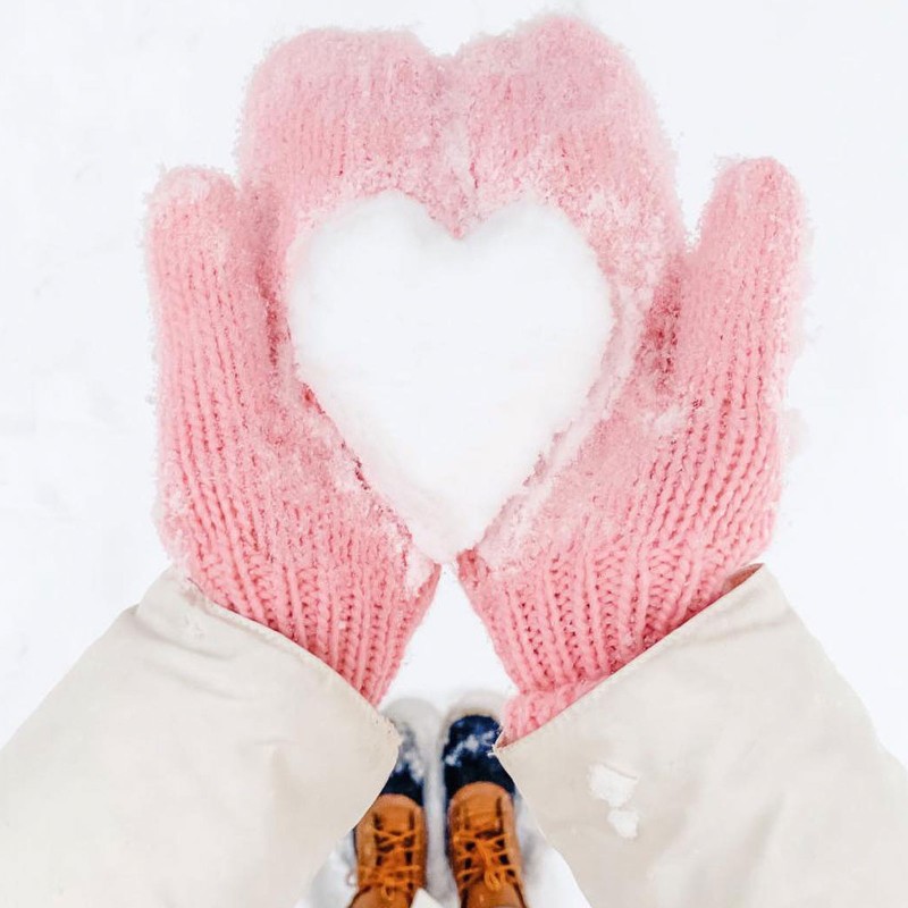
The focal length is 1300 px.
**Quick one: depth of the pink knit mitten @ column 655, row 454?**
I'd say 0.441 metres.

